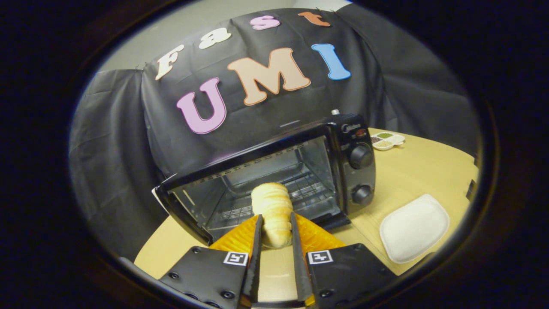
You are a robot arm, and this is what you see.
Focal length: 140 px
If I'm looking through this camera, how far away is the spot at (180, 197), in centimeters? 19.4 cm
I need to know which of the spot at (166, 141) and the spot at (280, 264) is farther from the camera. the spot at (166, 141)
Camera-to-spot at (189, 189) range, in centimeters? 22.7 cm
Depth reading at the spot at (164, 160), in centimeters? 71.6 cm
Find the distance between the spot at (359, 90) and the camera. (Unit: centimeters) 59.9 cm
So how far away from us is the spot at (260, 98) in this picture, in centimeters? 61.0 cm
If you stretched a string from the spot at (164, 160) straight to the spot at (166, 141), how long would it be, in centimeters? 15.1 cm
